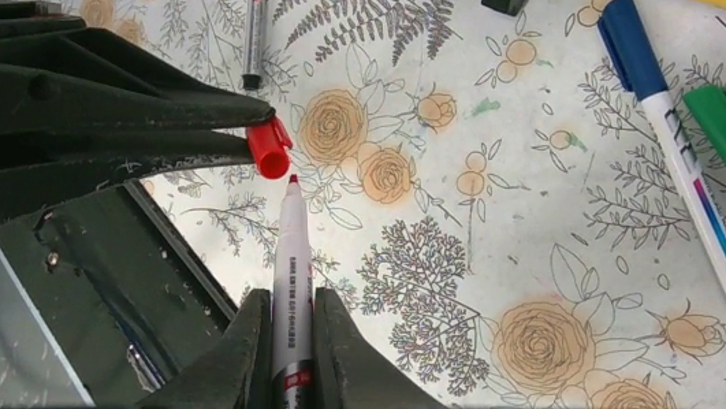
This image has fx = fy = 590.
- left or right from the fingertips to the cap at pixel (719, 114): right
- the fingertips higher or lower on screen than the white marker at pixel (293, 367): higher
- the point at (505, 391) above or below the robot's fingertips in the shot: below
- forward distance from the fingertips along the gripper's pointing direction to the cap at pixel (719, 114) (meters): 0.09
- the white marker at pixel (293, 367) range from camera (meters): 0.11
